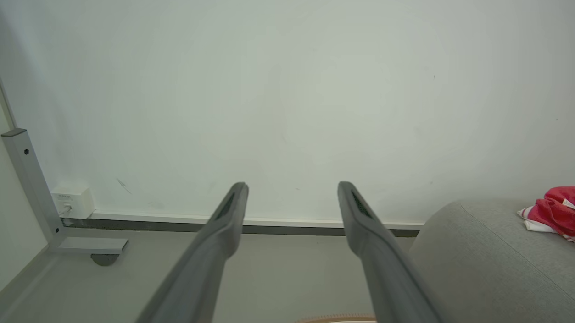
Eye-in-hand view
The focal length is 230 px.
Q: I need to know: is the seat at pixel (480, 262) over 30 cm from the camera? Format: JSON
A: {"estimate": true}
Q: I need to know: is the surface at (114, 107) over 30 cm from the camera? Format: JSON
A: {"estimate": true}
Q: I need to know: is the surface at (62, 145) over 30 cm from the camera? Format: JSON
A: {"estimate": true}
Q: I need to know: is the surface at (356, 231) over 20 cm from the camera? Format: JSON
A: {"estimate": false}
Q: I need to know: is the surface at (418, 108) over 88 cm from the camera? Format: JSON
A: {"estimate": false}
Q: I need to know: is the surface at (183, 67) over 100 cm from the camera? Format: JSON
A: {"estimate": false}
